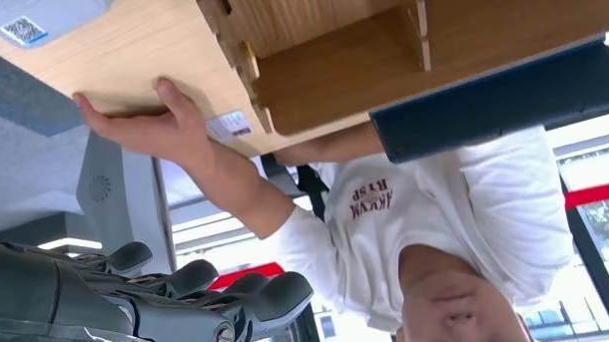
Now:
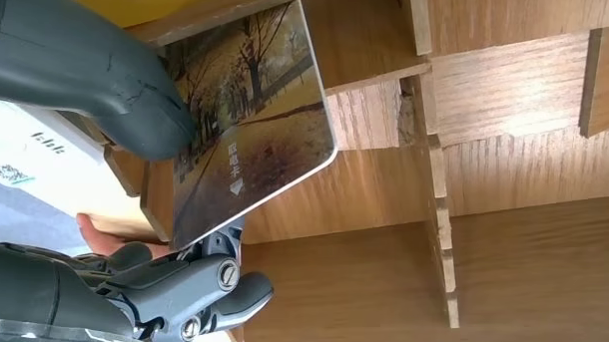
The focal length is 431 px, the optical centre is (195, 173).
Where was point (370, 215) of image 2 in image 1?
[356, 8]
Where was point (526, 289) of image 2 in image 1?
[473, 32]
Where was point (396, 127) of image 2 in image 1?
out of view
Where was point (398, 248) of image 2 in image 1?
[380, 30]
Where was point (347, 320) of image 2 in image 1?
[349, 89]
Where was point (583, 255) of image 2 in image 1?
[509, 0]
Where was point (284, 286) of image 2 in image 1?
[295, 80]
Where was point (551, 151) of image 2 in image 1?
out of view
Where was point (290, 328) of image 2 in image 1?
[306, 107]
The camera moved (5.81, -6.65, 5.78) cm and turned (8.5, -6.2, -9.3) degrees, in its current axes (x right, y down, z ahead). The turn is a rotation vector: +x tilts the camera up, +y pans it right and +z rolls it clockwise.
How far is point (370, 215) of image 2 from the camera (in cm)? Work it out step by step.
In image 1: (356, 8)
Lens distortion: small
Corrected for the turn = (356, 8) rotated by (-8.5, 6.2, 9.3) degrees = (424, 103)
Parallax in y = 103 - 215 = -112 px
Pixels from centre = 103 - 173 = -70 px
Depth = (focal length · move down - pixels from centre · move ahead) / parallax = (431 · (-6.65) - (-70) · 5.78) / (-112) = (-2866.15 - (-404.6)) / (-112) = -2461.55 / (-112) = 22.0 cm
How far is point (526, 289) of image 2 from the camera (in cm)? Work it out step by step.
In image 1: (473, 32)
Lens distortion: small
Corrected for the turn = (473, 32) rotated by (-8.5, 6.2, 9.3) degrees = (550, 143)
Parallax in y = 143 - 289 = -146 px
Pixels from centre = 143 - 173 = -30 px
Depth = (focal length · move down - pixels from centre · move ahead) / parallax = (431 · (-6.65) - (-30) · 5.78) / (-146) = (-2866.15 - (-173.4)) / (-146) = -2692.75 / (-146) = 18.4 cm
